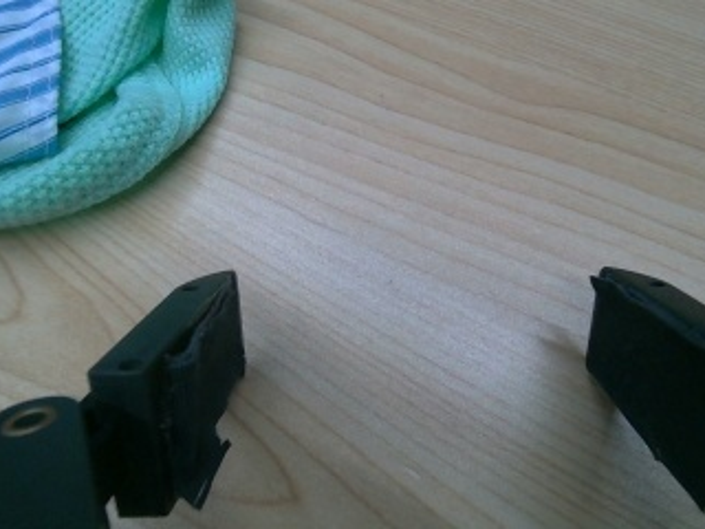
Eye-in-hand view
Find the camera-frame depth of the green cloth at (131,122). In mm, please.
I'd say 120 mm.
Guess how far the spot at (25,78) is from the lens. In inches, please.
5.0 in or so.
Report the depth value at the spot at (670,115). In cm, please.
The spot at (670,115) sits about 13.6 cm away.
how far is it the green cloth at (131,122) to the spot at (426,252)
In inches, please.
Around 3.1 in.
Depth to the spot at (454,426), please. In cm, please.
That's 9.7 cm.
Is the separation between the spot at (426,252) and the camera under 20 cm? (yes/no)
yes
